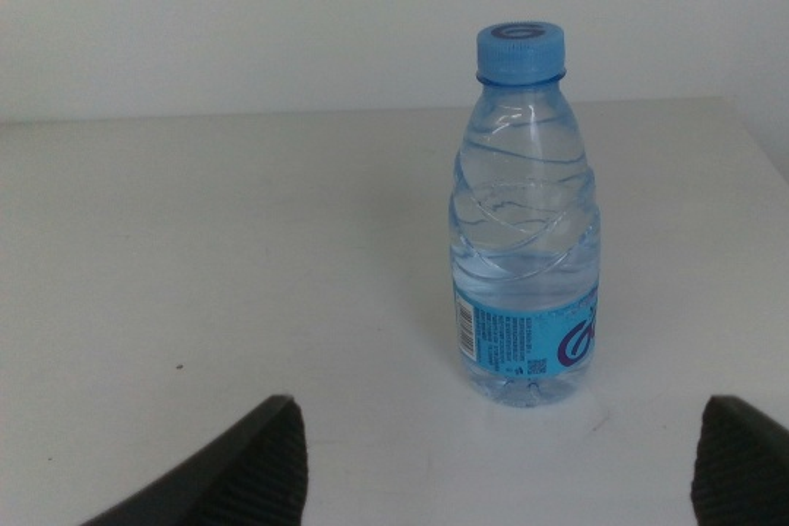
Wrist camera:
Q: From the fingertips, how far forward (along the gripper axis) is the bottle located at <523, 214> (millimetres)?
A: 141
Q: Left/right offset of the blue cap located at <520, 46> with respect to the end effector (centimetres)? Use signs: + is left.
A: -1.1
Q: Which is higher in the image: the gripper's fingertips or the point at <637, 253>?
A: the point at <637, 253>
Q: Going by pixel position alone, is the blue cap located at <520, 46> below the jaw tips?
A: no
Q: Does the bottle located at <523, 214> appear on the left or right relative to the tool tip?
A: right
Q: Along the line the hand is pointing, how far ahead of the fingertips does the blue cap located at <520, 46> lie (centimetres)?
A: 13.3
